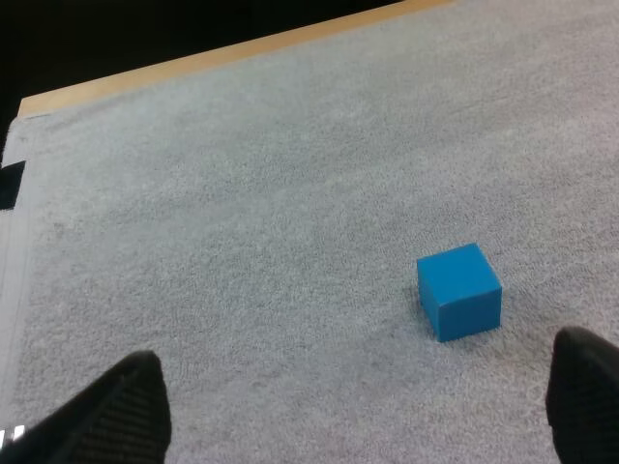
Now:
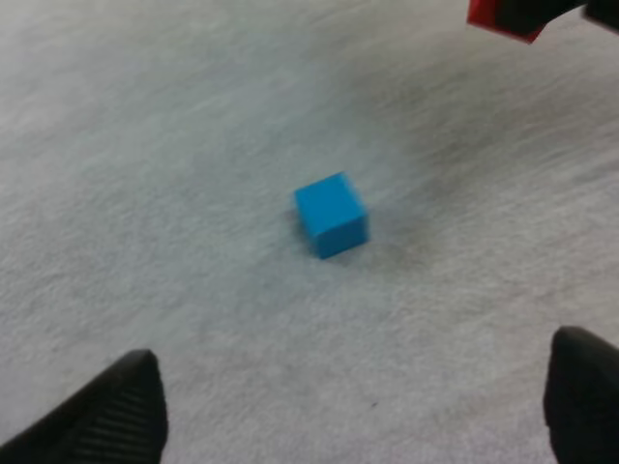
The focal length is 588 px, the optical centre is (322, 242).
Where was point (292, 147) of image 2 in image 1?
[416, 225]
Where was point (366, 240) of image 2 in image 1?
[496, 325]
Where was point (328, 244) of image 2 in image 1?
[451, 323]
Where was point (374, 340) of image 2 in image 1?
[503, 444]
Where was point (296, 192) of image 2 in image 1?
[418, 262]
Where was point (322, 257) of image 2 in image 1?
[442, 340]
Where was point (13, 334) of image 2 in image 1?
hidden
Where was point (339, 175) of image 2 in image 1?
[468, 247]
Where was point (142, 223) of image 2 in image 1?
[251, 288]
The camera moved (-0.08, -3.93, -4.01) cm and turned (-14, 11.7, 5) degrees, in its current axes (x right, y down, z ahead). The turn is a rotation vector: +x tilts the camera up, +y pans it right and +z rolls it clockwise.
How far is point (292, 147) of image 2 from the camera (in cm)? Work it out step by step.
Match in image 1: (416, 225)
Lens distortion: small
With the camera's turn undone = (416, 225) rotated by (14, -11.7, -5) degrees = (288, 75)
Shift in y = 75 - 147 = -72 px
Pixels from centre = 75 - 242 = -167 px
Depth = (focal length × move down - pixels from centre × move ahead) / shift = (588 × (-3.93) - (-167) × (-4.01)) / (-72) = (-2310.84 - 669.67) / (-72) = -2980.51 / (-72) = 41.4 cm
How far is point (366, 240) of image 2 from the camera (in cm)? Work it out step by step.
Match in image 1: (496, 325)
Lens distortion: small
With the camera's turn undone = (496, 325) rotated by (14, -11.7, -5) degrees = (371, 170)
Shift in y = 170 - 240 = -70 px
Pixels from centre = 170 - 242 = -72 px
Depth = (focal length × move down - pixels from centre × move ahead) / shift = (588 × (-3.93) - (-72) × (-4.01)) / (-70) = (-2310.84 - 288.72) / (-70) = -2599.56 / (-70) = 37.1 cm
